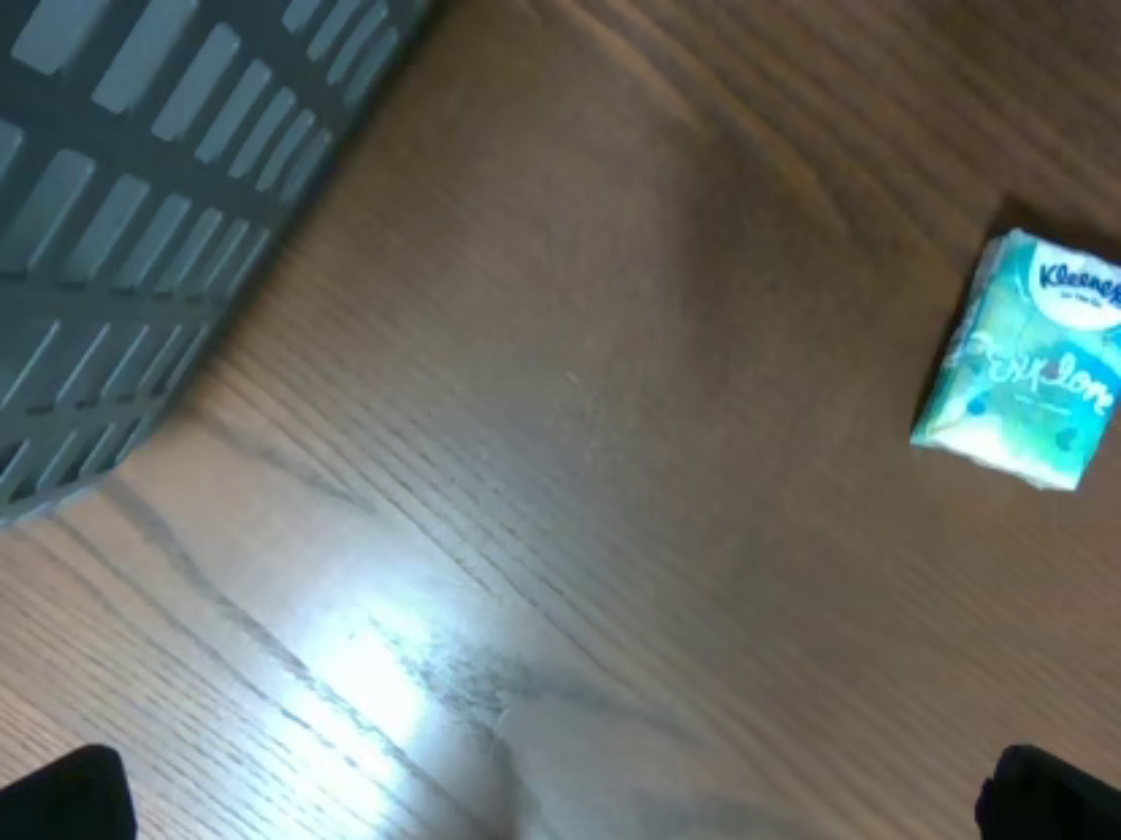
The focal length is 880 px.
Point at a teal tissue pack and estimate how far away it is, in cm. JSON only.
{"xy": [1062, 307], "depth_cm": 28.0}
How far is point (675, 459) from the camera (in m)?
0.324
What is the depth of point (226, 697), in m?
0.345
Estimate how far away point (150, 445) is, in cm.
33.6
